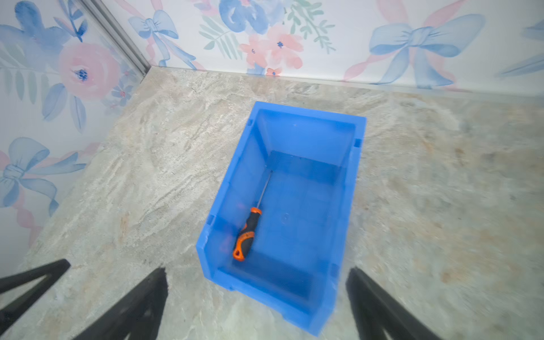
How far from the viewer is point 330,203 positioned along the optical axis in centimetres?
31.3

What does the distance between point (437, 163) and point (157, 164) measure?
531mm

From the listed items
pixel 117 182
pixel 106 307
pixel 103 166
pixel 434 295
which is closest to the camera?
pixel 434 295

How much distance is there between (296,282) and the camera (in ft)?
0.93

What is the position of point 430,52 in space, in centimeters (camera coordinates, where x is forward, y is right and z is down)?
(31.6, 28.2, -18.1)

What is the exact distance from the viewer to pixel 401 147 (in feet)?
1.07

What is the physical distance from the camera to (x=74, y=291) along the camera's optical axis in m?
0.35

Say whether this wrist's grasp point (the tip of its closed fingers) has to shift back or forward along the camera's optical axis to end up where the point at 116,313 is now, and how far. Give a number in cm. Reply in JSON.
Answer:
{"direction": "back", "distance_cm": 2.5}

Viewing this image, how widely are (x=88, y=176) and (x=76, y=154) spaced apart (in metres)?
0.11

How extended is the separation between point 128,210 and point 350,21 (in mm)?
533

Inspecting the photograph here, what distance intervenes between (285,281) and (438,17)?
1.405 ft

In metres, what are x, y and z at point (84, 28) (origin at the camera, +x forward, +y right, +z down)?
(0.468, -0.432, -0.325)

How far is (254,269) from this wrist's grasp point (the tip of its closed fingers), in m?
0.23

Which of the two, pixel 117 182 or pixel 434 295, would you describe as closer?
pixel 434 295

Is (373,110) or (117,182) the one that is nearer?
(373,110)

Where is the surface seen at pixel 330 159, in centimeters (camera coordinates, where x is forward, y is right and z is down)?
(33.0, 12.1, -1.5)

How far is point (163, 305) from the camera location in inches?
3.65

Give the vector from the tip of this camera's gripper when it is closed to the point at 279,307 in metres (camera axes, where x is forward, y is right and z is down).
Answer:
(0.135, 0.024, 0.106)

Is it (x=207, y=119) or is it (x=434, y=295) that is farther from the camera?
(x=207, y=119)

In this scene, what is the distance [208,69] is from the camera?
51.8 centimetres

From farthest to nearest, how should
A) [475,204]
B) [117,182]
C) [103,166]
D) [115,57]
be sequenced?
1. [115,57]
2. [103,166]
3. [117,182]
4. [475,204]

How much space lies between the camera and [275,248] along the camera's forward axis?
307mm

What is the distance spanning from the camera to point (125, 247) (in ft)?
1.19

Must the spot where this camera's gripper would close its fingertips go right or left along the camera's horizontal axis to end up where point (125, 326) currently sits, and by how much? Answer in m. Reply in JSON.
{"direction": "left", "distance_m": 0.048}

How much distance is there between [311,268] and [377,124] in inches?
10.54

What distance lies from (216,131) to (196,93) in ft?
0.45

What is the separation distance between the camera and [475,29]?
0.904ft
